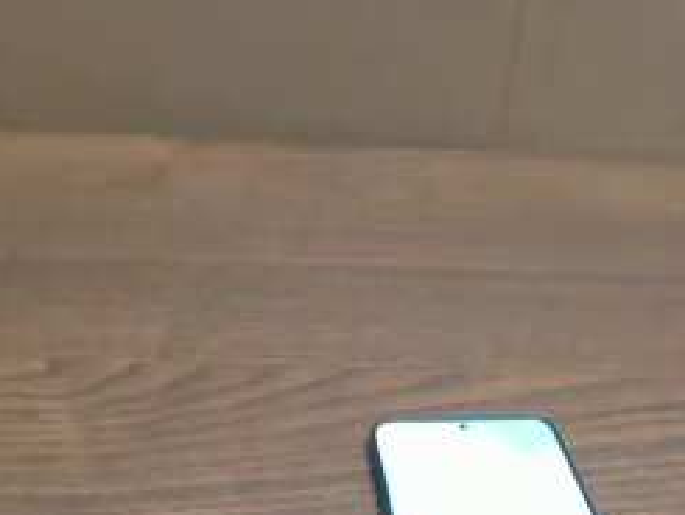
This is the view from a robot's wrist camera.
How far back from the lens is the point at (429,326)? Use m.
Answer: 0.445 m.
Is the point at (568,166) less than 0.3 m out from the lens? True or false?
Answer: False.
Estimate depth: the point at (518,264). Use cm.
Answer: 50.5 cm.
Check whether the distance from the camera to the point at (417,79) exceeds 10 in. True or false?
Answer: True.
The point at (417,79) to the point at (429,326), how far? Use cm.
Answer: 23.7 cm.
